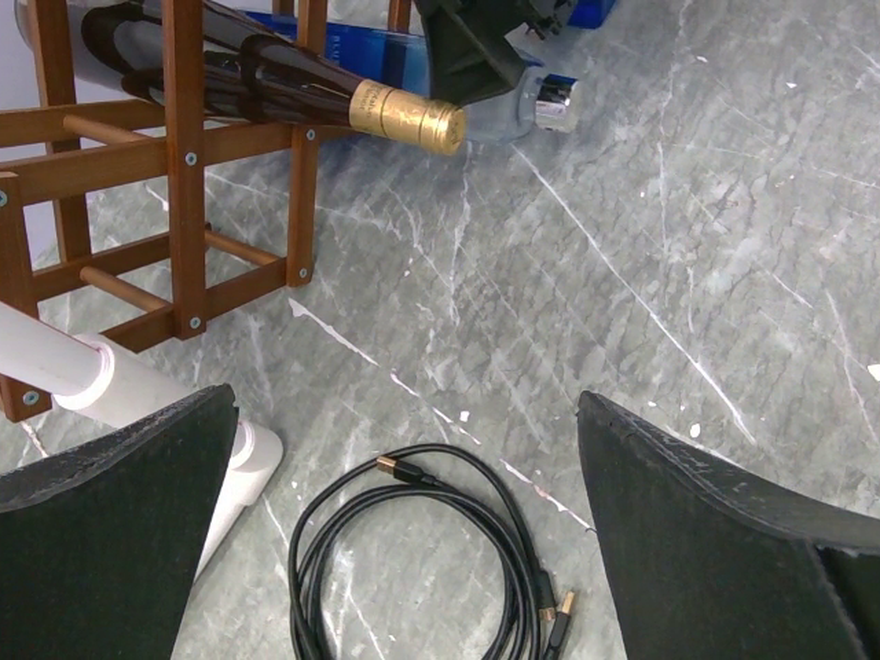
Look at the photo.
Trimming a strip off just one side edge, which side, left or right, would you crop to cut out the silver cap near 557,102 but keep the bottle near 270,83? right
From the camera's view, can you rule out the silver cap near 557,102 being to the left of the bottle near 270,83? yes
